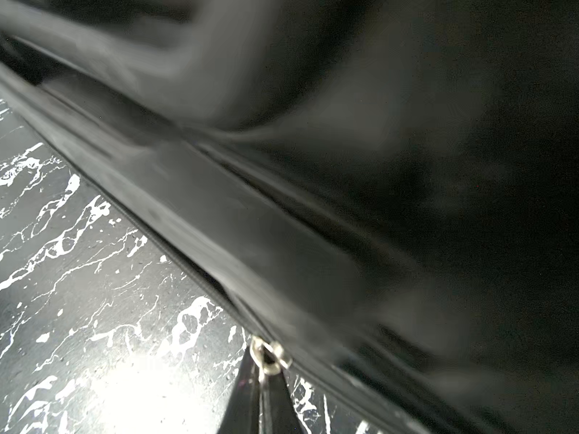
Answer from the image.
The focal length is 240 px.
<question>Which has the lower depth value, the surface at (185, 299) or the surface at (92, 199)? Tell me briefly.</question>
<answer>The surface at (185, 299) is the nearer one.</answer>
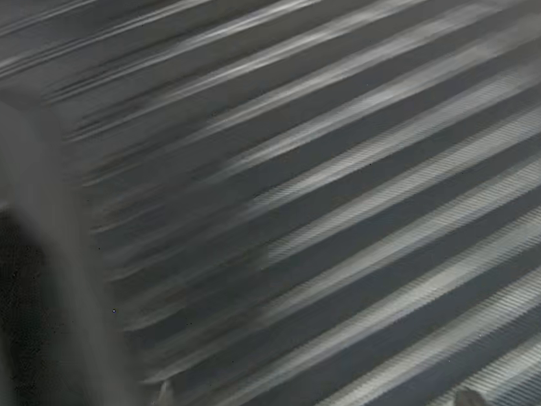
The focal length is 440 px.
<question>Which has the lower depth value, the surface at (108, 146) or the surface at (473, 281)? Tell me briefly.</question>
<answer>The surface at (473, 281) is the nearer one.</answer>
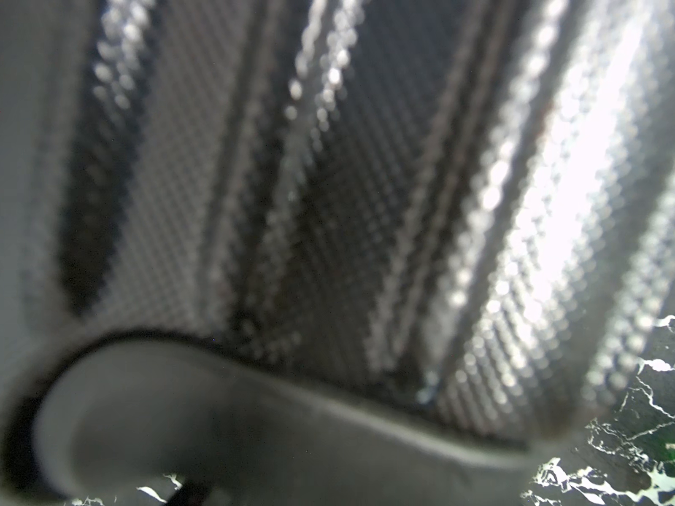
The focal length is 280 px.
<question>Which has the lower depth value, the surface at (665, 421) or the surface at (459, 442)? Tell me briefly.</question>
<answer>The surface at (459, 442) is the nearer one.</answer>
